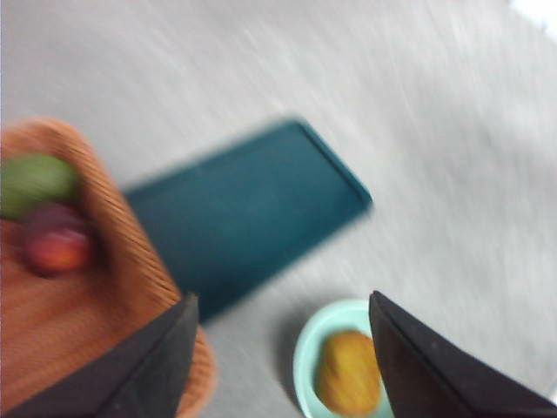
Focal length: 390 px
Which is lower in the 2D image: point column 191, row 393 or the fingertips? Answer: point column 191, row 393
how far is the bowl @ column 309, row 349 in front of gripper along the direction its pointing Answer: about 189 mm
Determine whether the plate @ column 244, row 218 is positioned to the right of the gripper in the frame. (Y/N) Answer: N
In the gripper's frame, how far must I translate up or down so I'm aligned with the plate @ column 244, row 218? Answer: 88 mm down
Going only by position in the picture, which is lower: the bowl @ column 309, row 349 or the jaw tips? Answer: the bowl @ column 309, row 349
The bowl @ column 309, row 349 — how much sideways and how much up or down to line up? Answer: 21 mm right, 176 mm down
